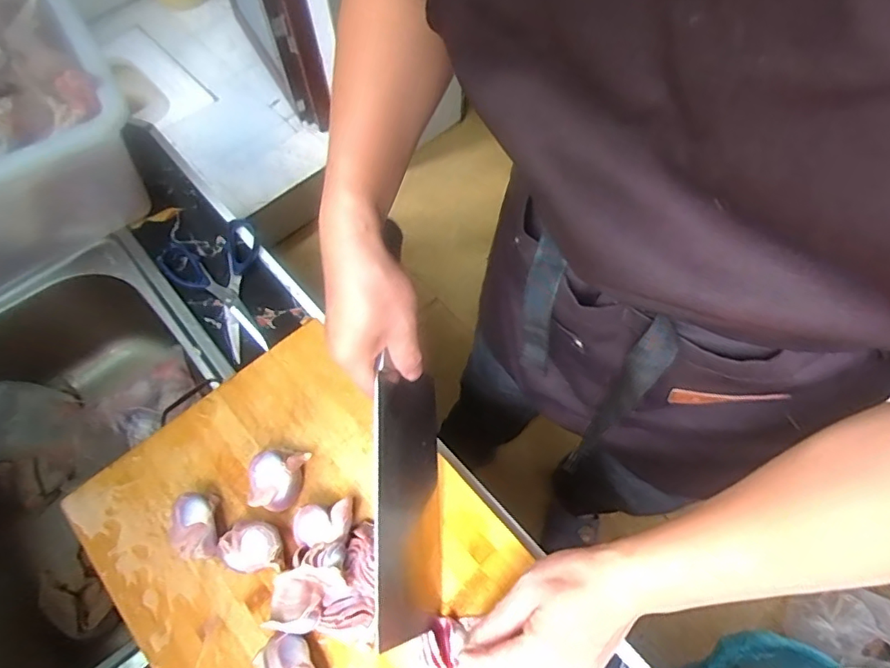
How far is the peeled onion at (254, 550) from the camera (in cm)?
44.5
